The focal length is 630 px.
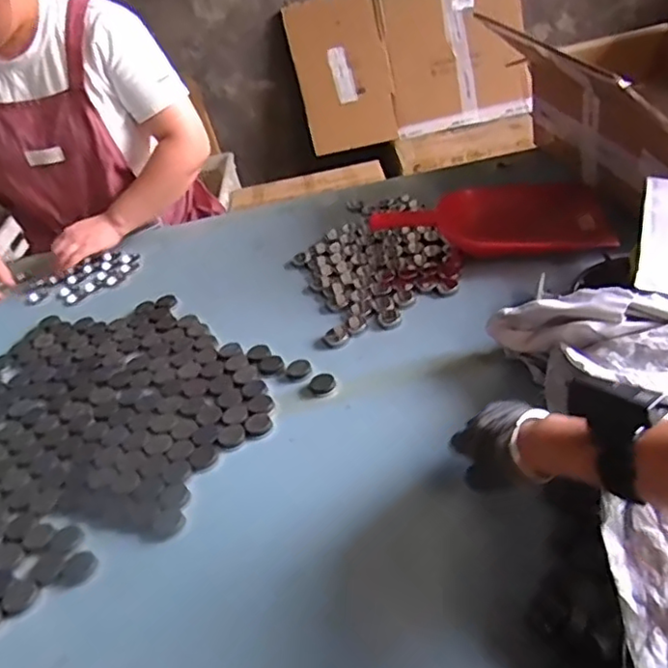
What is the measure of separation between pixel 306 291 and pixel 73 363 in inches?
14.42

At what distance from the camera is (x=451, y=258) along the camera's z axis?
1.042 meters

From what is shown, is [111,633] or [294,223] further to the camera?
[294,223]

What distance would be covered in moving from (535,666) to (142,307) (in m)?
0.822

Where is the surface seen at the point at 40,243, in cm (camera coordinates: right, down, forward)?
(-59.0, -18.4, 135.4)

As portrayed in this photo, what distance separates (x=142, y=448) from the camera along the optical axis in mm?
821

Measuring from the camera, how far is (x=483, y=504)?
615 mm

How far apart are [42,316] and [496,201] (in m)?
0.799

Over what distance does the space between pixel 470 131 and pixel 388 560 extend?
1.804 metres

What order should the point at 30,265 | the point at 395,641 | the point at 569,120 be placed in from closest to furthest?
the point at 395,641 → the point at 569,120 → the point at 30,265

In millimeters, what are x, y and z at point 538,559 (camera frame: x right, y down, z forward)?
(190, 210, 568)

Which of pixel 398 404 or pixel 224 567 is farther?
pixel 398 404

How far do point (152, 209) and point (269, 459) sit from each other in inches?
28.54

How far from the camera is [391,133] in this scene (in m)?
2.279

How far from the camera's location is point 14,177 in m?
1.248

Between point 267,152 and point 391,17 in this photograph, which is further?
point 267,152

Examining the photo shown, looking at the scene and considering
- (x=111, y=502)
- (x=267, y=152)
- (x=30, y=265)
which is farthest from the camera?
(x=267, y=152)

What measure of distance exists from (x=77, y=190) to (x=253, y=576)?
0.895 m

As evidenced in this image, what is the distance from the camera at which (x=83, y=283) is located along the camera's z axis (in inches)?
47.85

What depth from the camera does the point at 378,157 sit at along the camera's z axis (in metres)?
2.197

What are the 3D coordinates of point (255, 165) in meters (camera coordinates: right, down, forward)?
(-0.300, -0.661, 2.506)

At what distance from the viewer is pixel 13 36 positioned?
1.159 meters

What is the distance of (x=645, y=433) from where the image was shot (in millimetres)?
422
